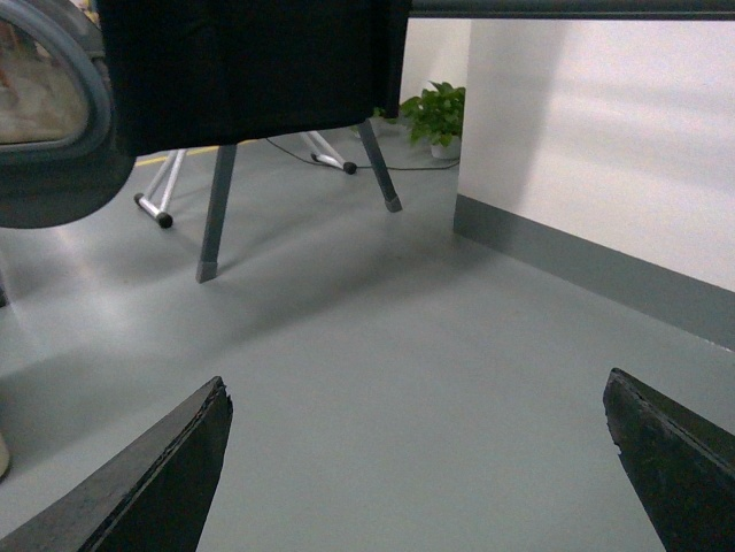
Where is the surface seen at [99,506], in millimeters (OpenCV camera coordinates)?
(-38, 32, 64)

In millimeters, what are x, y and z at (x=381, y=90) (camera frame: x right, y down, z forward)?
(25, -356, 851)

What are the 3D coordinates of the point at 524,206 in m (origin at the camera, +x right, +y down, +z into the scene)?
(0.388, -0.186, 1.137)

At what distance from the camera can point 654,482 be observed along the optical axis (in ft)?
0.277

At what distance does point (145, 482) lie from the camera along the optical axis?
0.069m

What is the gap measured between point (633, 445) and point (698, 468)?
0.016 meters

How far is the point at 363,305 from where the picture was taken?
3.472ft

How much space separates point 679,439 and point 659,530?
0.80 inches

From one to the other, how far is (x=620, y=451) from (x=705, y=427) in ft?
0.068

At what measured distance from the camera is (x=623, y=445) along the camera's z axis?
0.093 m

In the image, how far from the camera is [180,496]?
7.9 cm

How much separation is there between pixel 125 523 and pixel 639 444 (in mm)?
90

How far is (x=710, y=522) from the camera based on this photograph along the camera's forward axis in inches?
2.87

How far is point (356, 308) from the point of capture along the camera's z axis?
1048 millimetres

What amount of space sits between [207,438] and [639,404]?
8.3 cm

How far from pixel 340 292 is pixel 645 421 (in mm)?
1023

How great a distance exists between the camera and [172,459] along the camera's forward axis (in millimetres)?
76

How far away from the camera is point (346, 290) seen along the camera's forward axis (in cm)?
110.8
